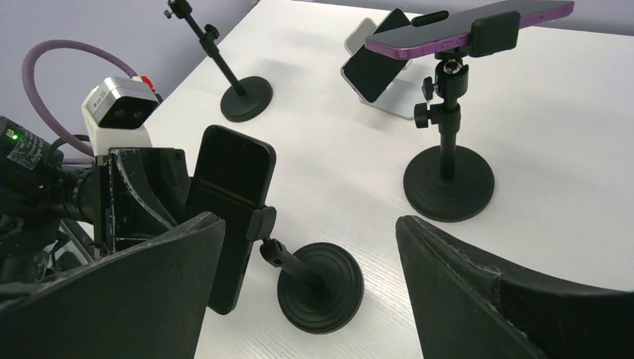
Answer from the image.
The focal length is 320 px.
which is farther from the gripper fingertips, the phone stand seen at x=320, y=282 or the purple phone seen at x=406, y=43?
Answer: phone stand
Answer farther or closer: relative to the camera, which way must the purple phone seen at x=406, y=43 move to reach the small white stand seen at x=397, y=101?
Answer: farther
State whether the fingertips appear to the right or left of the small white stand seen at x=397, y=101 in the image.
Answer: left
